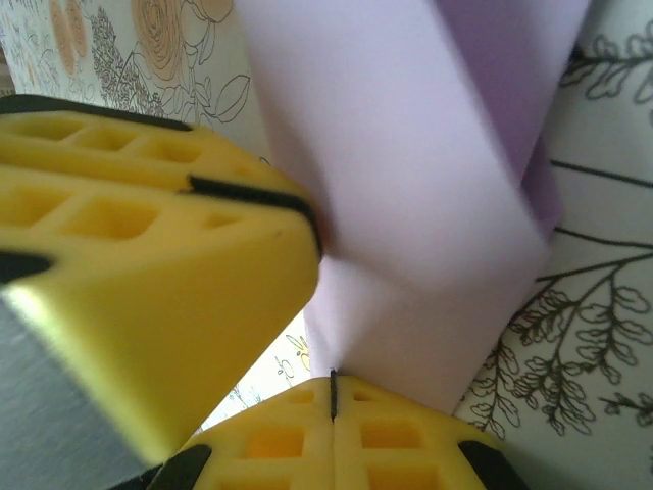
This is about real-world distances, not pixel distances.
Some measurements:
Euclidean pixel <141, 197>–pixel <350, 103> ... 1.3 in.
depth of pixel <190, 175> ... 2.6 in.
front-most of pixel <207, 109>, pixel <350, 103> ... Pixel <350, 103>.
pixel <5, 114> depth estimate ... 2.9 in.
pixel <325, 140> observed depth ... 2.6 in.
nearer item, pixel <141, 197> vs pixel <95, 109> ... Pixel <141, 197>.
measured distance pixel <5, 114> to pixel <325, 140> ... 2.4 in.
